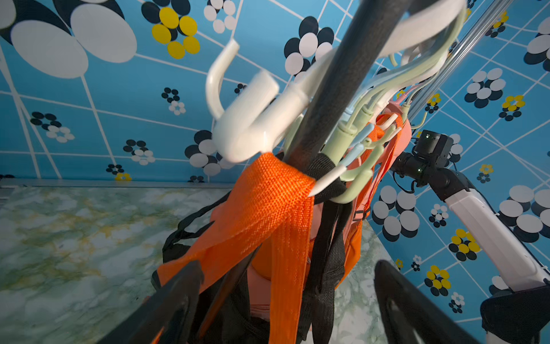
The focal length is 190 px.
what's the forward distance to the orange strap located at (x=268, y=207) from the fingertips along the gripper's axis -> approximately 0.016 meters
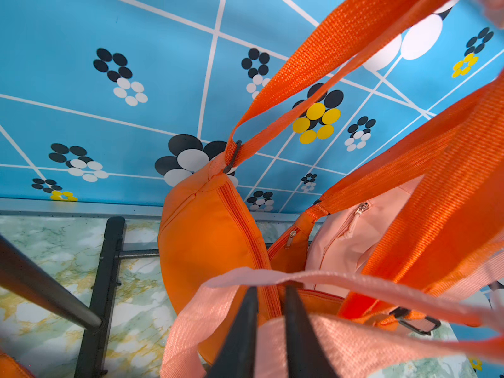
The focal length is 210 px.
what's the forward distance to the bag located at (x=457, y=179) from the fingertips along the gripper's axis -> approximately 0.023 meters
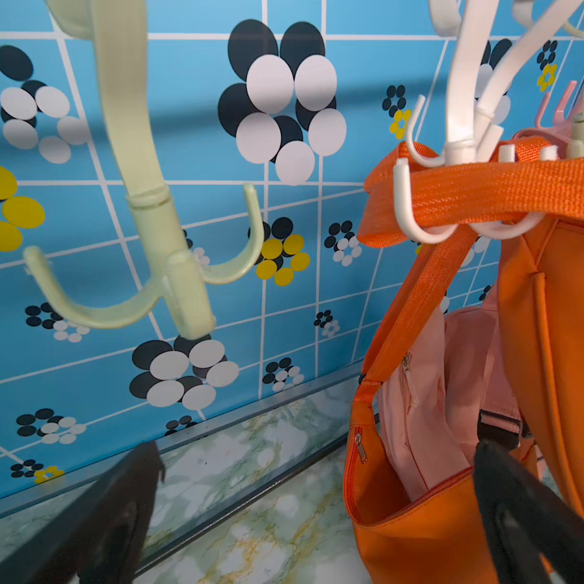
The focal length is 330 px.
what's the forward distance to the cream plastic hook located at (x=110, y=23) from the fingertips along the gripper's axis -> approximately 0.038 meters
